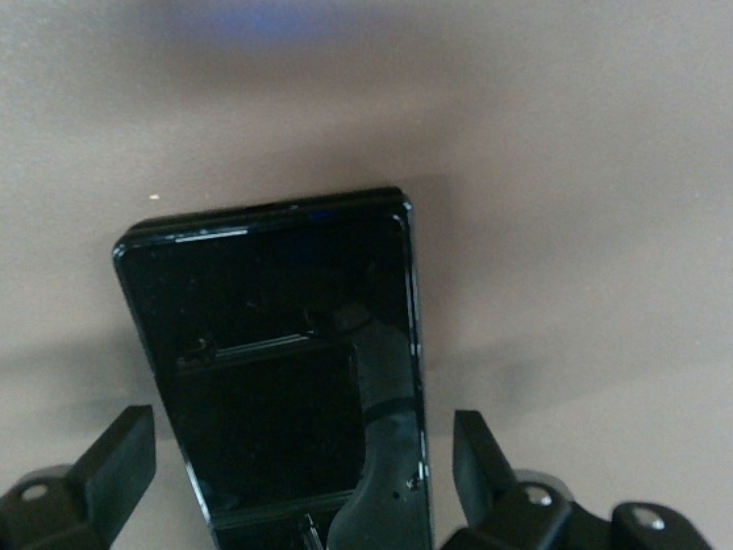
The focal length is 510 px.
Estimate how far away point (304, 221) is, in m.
0.119
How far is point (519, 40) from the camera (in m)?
0.112
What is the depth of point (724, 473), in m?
0.179
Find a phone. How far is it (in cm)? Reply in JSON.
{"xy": [277, 309], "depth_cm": 12.8}
